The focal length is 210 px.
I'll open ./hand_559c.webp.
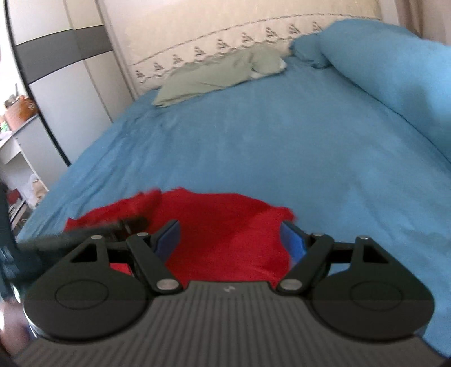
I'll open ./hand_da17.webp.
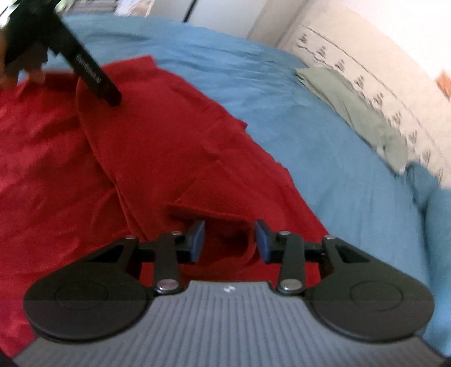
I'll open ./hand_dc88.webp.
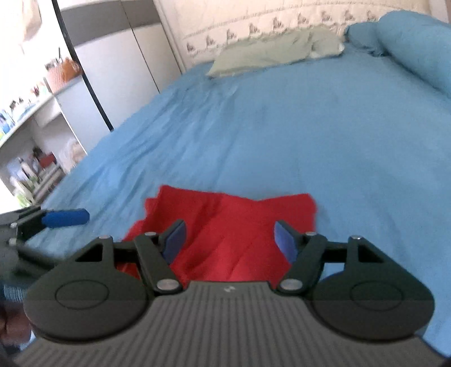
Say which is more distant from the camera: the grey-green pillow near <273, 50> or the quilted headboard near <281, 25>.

quilted headboard

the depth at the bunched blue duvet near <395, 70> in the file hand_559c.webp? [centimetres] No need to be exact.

34

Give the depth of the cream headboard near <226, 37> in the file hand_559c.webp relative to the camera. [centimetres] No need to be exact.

102

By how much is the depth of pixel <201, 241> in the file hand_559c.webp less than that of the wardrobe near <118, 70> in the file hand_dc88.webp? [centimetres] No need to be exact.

64

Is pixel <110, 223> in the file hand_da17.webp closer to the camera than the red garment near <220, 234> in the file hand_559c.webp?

yep

